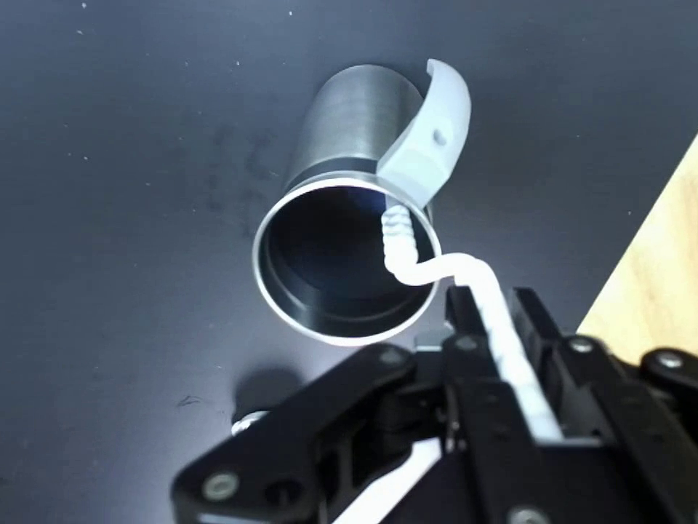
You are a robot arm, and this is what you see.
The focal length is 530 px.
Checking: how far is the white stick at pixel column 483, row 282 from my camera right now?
I'd say 164 mm.
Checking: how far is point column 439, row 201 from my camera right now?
I'd say 465 mm.
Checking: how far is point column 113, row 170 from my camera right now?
I'd say 476 mm.
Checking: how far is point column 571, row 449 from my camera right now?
I'd say 92 mm.
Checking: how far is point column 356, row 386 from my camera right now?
I'd say 109 mm.
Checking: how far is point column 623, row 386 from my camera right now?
I'd say 99 mm.
